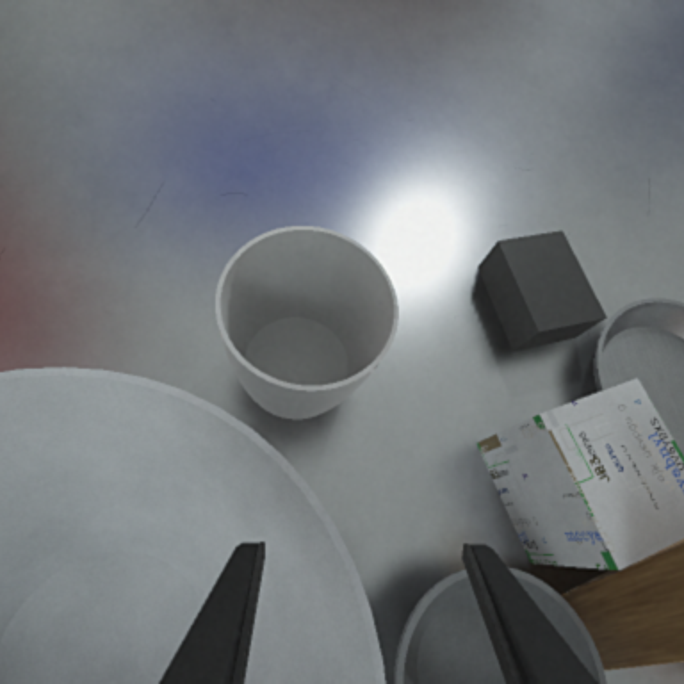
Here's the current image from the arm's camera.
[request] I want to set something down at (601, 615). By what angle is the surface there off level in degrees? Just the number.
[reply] 90
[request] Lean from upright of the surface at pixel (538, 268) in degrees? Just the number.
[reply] 90
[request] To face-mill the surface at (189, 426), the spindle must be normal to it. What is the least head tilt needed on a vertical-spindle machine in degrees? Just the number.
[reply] 61
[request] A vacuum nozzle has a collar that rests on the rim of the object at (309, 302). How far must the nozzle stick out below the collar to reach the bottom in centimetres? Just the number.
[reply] 7.0
